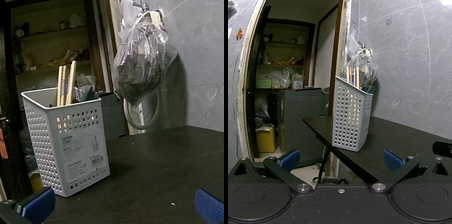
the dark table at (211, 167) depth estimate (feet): 1.1
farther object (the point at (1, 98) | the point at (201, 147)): point at (1, 98)
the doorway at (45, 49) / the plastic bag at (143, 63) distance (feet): 5.6
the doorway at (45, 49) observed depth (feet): 7.0
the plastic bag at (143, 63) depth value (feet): 2.3
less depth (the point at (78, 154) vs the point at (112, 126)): point at (78, 154)
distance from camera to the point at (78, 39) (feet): 7.2
